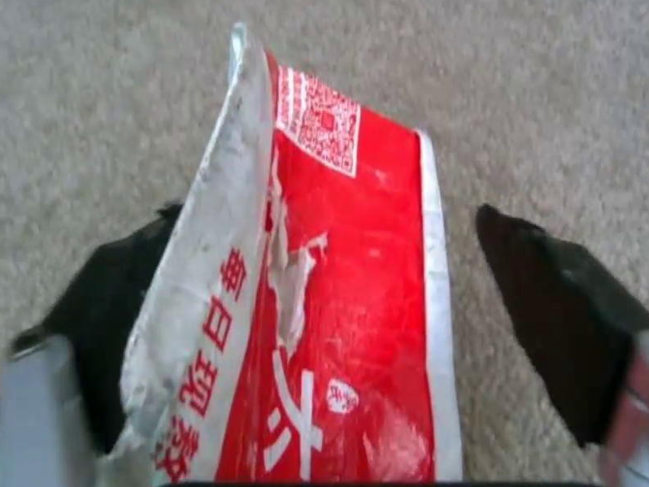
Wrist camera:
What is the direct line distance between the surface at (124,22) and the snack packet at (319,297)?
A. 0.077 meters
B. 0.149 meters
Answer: B
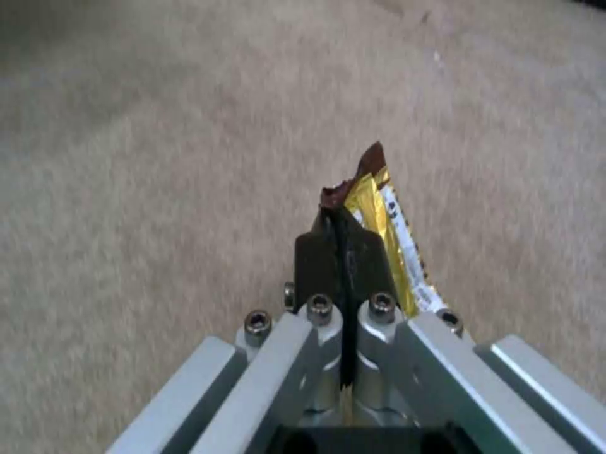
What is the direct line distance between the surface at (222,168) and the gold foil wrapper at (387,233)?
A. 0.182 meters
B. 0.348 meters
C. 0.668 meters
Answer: A
